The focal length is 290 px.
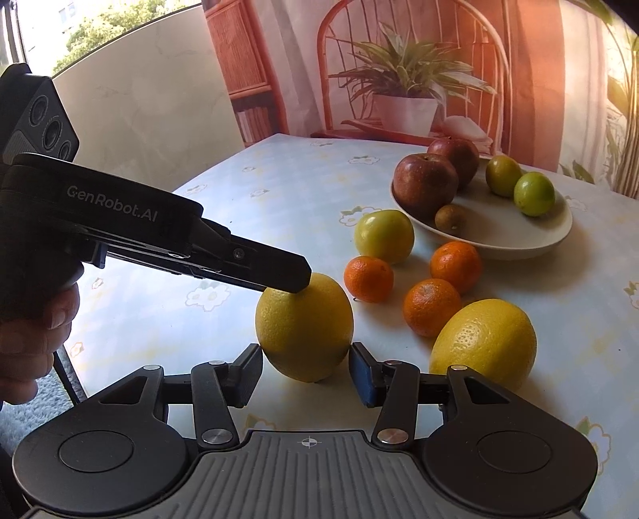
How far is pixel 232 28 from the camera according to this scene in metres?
0.570

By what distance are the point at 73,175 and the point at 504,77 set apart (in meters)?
0.607

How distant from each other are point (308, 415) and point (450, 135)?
57.2 centimetres

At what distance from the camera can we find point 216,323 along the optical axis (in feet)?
0.778

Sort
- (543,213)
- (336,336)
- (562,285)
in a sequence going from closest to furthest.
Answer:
(336,336), (562,285), (543,213)

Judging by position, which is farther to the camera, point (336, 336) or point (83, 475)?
point (336, 336)

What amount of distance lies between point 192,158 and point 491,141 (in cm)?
99.3

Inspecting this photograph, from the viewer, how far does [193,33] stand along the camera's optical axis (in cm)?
72.0

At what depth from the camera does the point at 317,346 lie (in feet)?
0.423

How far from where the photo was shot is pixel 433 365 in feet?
0.456

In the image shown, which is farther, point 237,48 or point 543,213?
point 237,48

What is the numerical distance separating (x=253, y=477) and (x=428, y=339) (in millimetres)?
165

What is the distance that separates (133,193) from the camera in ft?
0.281

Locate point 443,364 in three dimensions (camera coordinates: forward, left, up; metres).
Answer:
(0.131, -0.068, -0.042)

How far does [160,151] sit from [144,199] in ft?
3.585

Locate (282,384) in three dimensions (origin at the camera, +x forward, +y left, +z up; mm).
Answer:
(184, 14, -68)

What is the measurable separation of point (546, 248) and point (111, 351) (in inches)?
15.50

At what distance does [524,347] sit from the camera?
112mm

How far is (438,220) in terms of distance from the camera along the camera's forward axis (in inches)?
9.60

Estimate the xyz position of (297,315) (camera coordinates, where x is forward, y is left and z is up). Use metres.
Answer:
(0.129, 0.003, -0.016)

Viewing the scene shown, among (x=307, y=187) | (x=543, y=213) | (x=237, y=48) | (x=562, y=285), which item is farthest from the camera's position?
(x=237, y=48)

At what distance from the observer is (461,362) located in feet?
0.400
